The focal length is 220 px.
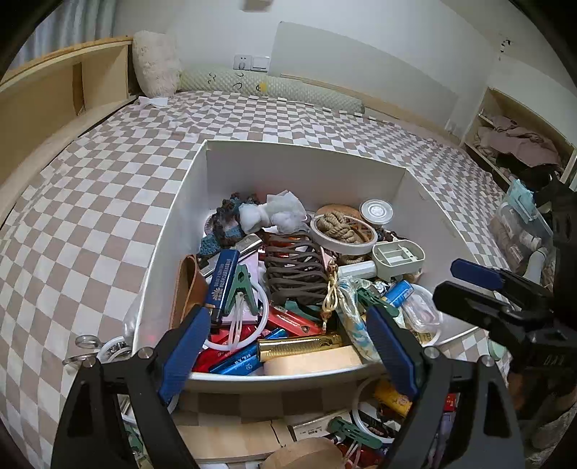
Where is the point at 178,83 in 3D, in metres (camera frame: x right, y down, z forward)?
(-0.472, -0.715, 0.685)

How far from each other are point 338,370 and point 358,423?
4.41 inches

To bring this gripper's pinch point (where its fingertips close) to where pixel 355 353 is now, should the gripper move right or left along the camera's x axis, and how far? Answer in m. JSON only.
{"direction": "right", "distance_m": 0.060}

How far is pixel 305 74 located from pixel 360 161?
36.11 inches

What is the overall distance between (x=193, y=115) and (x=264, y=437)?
0.748 m

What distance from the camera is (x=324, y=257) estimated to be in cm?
23.8

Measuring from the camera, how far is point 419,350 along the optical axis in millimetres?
70

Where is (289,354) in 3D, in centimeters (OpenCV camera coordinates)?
(0.2, 9.1, 17.2)

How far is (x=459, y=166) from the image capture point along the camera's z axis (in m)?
0.809

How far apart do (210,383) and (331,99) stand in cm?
108.6

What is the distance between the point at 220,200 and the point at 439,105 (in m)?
1.460

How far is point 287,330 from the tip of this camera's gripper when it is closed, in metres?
0.080

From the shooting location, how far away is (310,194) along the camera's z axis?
1.059ft

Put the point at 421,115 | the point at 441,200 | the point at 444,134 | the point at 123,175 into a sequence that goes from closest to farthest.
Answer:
the point at 123,175 → the point at 441,200 → the point at 421,115 → the point at 444,134

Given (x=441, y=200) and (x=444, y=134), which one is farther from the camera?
(x=444, y=134)

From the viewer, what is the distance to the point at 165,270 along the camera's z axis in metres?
0.140

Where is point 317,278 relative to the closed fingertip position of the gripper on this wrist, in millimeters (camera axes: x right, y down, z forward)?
(31, -3, 91)

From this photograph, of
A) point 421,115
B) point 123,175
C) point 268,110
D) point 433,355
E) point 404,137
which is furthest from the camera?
point 421,115

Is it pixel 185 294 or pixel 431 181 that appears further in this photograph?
pixel 431 181

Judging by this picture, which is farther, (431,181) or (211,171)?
(431,181)

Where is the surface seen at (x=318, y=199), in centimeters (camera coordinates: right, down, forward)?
(4.9, -7.3, 33.1)

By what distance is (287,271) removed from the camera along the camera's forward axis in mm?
216

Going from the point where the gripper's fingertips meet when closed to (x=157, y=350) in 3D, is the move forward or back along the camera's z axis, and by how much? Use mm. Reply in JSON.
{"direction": "back", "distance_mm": 60}

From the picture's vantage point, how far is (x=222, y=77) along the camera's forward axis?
73.0 cm

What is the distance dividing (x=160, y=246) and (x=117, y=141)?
49.8 cm

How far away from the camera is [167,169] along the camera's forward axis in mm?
363

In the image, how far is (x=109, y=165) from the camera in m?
0.328
